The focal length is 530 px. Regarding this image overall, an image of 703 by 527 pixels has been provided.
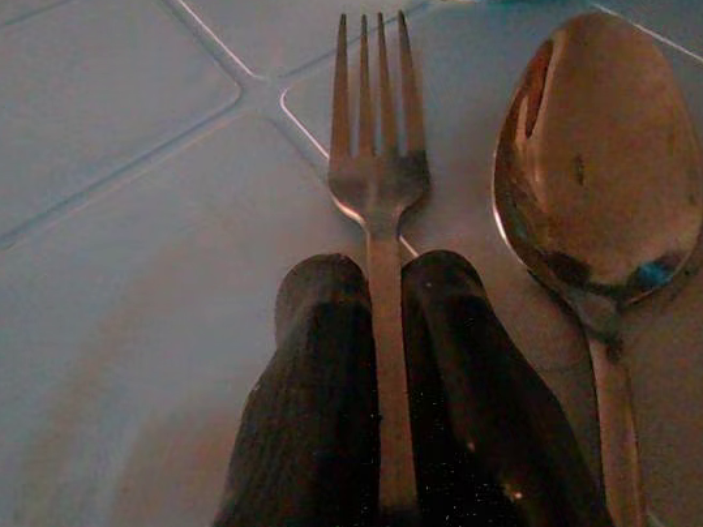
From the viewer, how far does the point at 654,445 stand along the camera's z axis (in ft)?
0.303

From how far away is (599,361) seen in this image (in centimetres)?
9.7

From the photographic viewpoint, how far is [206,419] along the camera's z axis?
0.096 metres

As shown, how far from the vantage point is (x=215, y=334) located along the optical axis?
10.5 cm

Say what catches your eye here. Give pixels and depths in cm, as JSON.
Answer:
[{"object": "spoon", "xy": [599, 176], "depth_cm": 10.6}, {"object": "fork", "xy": [376, 189], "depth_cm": 12.0}]

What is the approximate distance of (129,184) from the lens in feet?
0.416

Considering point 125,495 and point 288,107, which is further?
point 288,107

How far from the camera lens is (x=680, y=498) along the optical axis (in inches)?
3.42

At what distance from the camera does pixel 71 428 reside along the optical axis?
0.096 meters

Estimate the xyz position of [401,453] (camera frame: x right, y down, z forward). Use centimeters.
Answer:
(0.7, 2.8, 7.8)

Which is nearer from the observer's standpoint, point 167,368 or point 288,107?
point 167,368

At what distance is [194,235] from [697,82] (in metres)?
0.126

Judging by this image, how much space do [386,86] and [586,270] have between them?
0.069m

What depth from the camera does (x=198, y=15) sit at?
6.41 inches

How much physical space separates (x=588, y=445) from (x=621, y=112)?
66mm

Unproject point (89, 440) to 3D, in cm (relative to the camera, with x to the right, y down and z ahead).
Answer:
(-4.7, 3.2, 9.5)

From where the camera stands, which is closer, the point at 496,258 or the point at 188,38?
the point at 496,258

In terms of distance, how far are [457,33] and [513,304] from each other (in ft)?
0.273
